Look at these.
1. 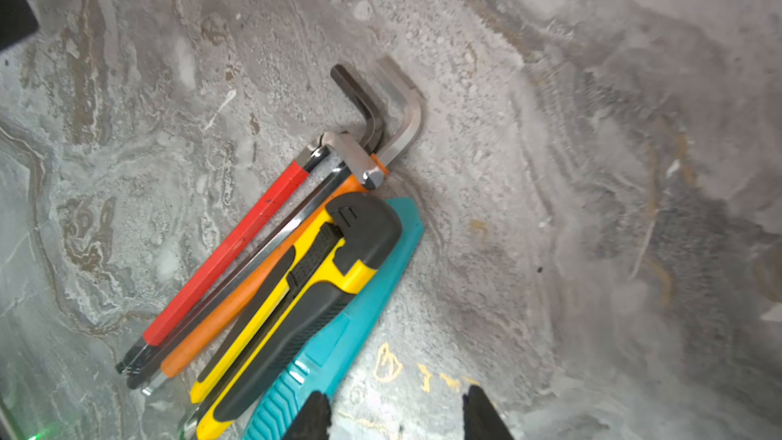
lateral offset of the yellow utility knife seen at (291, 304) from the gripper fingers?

Left 4.0 centimetres.

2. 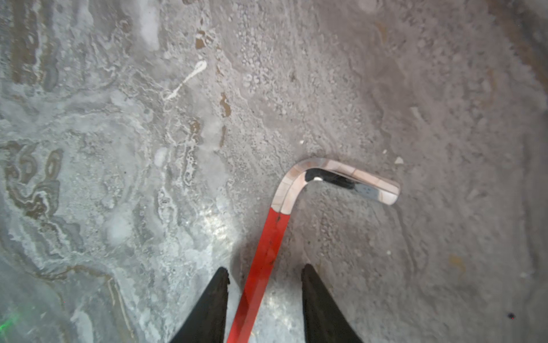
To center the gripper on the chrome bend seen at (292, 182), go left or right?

Right.

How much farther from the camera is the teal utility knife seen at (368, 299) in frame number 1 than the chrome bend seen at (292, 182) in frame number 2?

5.3 centimetres.

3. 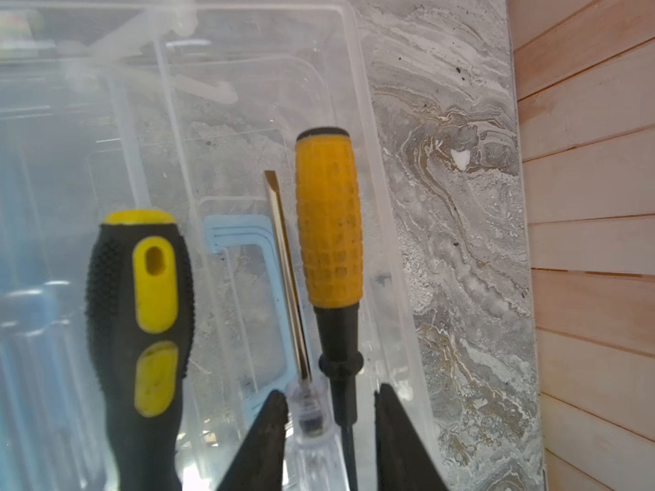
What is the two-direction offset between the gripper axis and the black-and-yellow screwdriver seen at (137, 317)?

Left 4.5 centimetres / up 3.5 centimetres.

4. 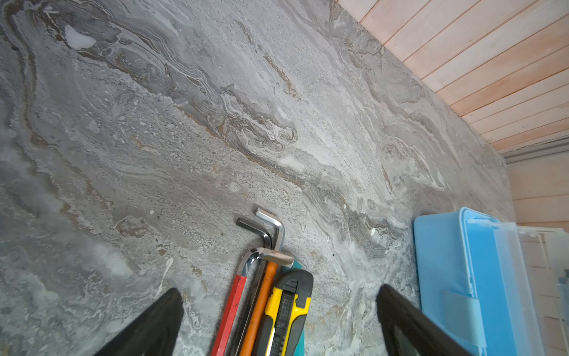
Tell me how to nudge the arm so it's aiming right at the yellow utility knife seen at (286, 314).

Right 0.8 centimetres / down 10.0 centimetres.

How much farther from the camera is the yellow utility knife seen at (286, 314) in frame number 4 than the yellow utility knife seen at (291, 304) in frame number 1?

4.4 centimetres.

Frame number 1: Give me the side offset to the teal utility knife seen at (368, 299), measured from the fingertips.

Left 0.7 centimetres.

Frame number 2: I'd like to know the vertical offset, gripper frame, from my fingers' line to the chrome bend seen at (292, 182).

Up 3.8 centimetres.

